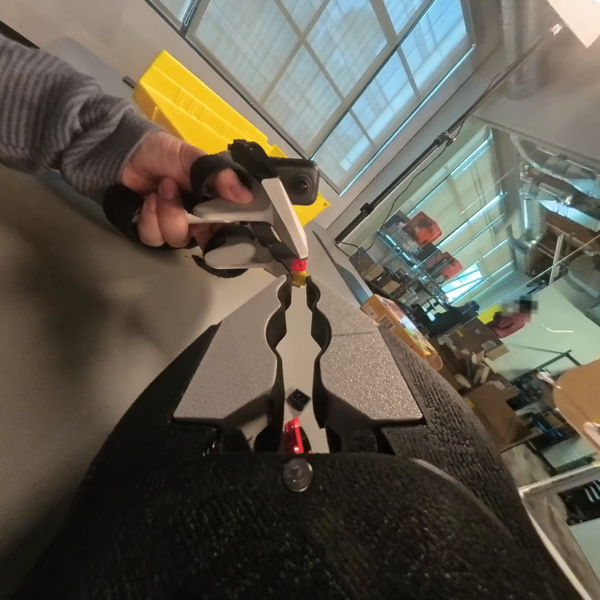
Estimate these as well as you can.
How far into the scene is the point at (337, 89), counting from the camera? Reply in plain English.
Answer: The depth is 2.65 meters.
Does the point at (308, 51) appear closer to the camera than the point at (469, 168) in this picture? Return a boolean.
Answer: true
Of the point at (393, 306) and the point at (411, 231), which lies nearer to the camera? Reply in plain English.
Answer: I'd say the point at (393, 306).
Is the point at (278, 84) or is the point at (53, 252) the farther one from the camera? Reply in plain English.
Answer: Probably the point at (278, 84).
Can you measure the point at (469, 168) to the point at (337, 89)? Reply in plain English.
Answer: 2.75 meters
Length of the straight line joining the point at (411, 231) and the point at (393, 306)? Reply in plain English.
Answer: 3.74 meters or so.
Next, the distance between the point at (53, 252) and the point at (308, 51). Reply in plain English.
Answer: It's about 3.17 meters.
